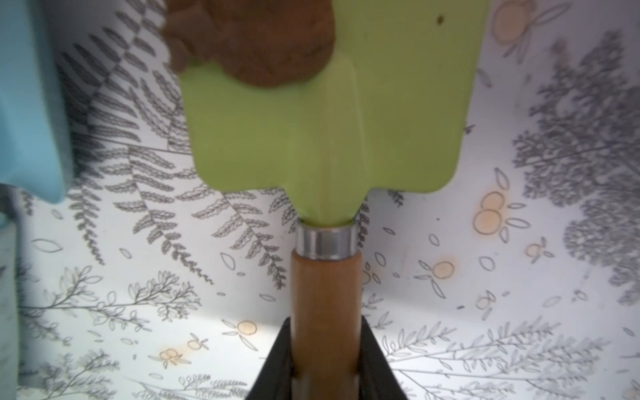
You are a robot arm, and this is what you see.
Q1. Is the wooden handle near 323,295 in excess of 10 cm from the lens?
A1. nope

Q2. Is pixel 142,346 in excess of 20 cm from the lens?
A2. nope

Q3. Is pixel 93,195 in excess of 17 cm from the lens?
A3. nope

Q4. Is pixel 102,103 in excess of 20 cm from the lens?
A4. nope

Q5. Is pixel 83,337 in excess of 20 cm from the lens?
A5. nope

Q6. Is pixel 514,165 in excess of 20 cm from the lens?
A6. nope

